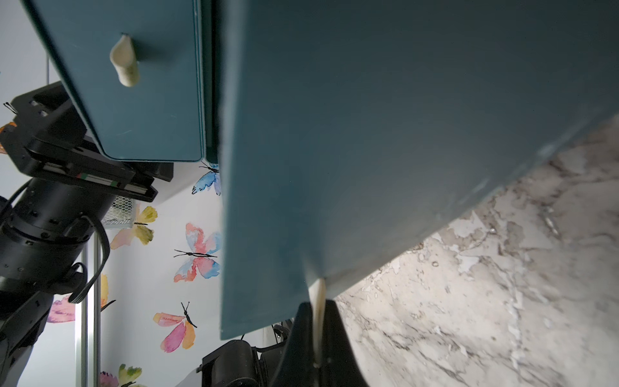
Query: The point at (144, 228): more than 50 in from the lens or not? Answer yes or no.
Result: no
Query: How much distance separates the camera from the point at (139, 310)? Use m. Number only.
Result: 0.545
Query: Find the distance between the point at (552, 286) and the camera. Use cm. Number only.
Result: 10.3
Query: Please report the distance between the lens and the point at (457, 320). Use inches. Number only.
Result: 5.6
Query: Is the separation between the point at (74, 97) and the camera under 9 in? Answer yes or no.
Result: yes
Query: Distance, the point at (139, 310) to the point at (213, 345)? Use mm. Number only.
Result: 205
